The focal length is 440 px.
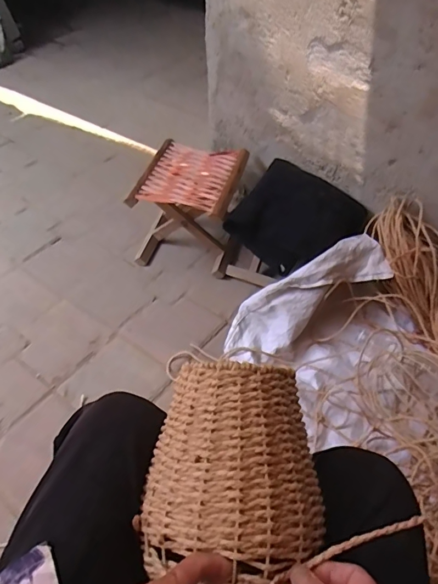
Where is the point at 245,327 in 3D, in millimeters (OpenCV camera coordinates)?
(64, 88, 1070)

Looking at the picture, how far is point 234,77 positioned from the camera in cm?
122.8

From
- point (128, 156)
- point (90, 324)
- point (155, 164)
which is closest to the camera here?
point (90, 324)

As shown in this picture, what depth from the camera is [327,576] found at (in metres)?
0.35

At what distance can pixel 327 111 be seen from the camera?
1.12 metres

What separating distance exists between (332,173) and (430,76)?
0.35 metres

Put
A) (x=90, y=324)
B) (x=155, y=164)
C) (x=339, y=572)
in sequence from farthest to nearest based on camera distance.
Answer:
(x=155, y=164) > (x=90, y=324) > (x=339, y=572)

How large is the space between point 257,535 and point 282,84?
109.8 centimetres

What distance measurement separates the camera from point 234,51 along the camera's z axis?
1162 millimetres

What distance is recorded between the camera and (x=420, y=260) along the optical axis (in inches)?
40.69

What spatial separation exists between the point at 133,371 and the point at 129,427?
2.122 feet

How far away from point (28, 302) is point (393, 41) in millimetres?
1095

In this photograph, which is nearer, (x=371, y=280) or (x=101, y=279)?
(x=371, y=280)

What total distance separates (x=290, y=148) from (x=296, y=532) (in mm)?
1085

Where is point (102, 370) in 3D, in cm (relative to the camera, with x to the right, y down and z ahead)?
(-27.6, 18.7, 104.5)

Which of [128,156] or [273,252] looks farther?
[128,156]

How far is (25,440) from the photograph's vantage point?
0.94m

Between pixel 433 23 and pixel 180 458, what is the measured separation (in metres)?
0.95

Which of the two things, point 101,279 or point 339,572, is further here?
point 101,279

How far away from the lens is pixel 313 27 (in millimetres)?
1010

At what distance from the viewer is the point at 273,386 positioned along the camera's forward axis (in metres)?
0.42

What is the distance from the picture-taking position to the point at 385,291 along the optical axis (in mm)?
1080

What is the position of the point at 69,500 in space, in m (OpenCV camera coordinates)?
(-0.130, 0.182, 0.382)
